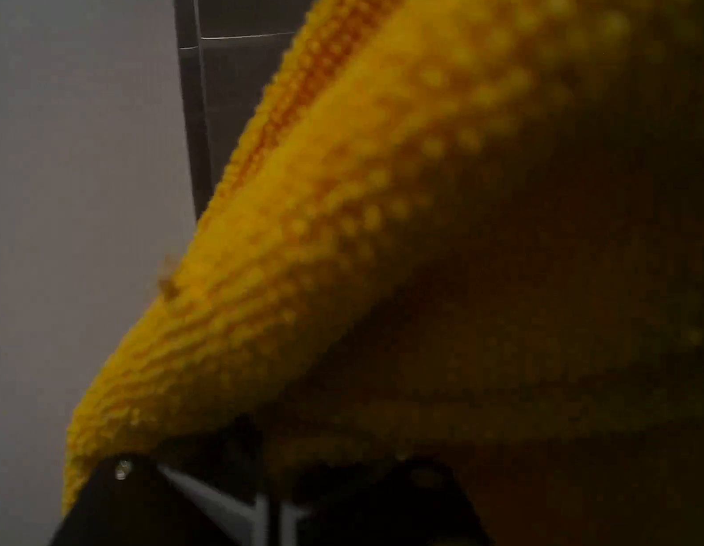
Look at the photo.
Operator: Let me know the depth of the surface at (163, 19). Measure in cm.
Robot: about 38.5 centimeters
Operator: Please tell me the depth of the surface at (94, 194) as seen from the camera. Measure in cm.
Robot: about 37.4 centimeters
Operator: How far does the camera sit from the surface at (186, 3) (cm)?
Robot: about 37.2 centimeters
